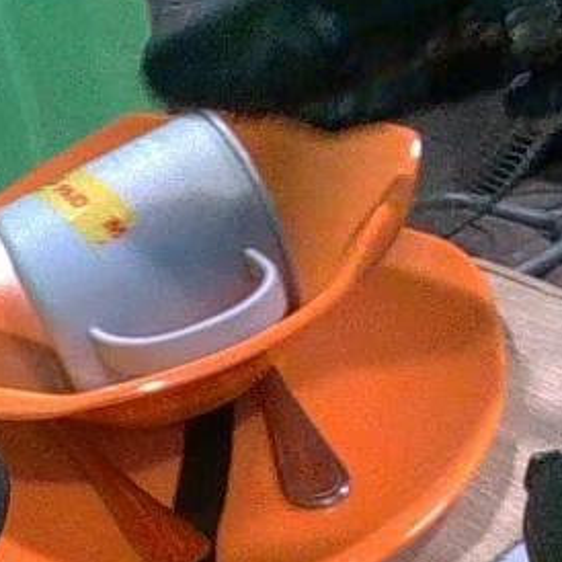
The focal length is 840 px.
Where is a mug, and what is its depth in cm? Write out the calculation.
Pixel: (150, 263)
Endpoints: (36, 314), (269, 198)
Span in the image = sqrt((269 - 36)^2 + (314 - 198)^2) = 260 px
Physical span ≈ 7.6 cm
Distance = focal length * physical span / span in the image = 840 * 7.6 / 260 = 24.6 cm
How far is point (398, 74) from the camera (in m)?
0.16
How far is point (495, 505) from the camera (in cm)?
23.7
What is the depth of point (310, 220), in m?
0.28
